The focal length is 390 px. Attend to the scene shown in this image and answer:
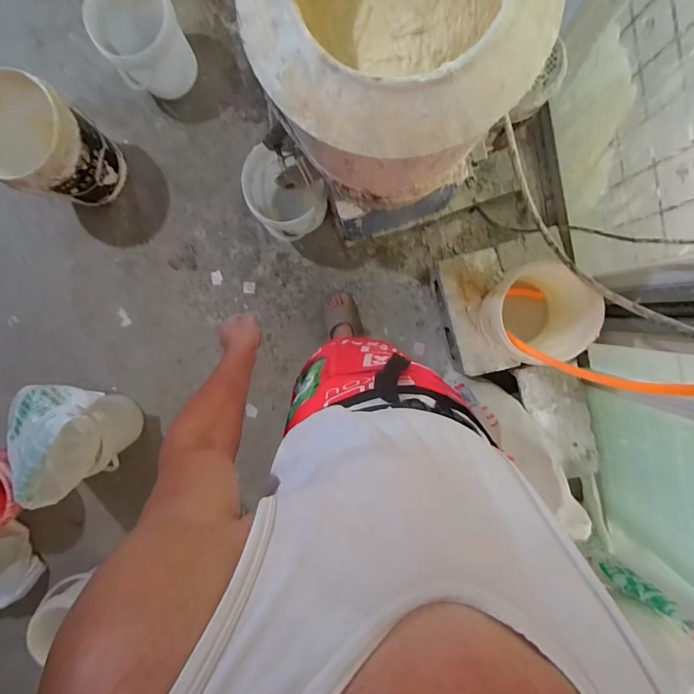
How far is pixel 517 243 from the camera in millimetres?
1241

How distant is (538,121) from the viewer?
1.37m

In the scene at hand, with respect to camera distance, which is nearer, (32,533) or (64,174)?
(64,174)

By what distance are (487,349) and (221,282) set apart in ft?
3.28

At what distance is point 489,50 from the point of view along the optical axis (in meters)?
0.54

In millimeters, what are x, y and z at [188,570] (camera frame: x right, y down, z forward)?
(-81, 114, 201)

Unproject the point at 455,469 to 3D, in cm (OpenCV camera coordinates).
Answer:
(9.2, 10.4, 33.2)

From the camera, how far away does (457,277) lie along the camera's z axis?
124.0 centimetres

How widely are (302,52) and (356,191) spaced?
1.130 ft

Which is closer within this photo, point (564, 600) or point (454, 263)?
point (564, 600)

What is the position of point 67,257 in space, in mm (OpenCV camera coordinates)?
(-1178, -376, 1654)

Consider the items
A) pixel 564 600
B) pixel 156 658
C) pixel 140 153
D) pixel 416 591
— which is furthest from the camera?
pixel 140 153

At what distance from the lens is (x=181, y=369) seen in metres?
1.58

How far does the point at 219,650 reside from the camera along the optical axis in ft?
0.56

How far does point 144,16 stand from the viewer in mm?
1312

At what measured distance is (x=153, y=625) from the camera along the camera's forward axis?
172mm

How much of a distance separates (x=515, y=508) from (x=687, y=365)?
3.093 ft

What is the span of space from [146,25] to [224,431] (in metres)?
1.57

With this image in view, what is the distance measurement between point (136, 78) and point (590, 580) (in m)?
1.75

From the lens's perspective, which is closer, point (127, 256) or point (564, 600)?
point (564, 600)

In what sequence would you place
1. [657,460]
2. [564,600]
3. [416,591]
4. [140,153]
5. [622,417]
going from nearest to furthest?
1. [416,591]
2. [564,600]
3. [657,460]
4. [622,417]
5. [140,153]

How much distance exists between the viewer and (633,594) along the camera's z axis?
3.638ft

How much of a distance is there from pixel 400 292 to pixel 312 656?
1351 mm
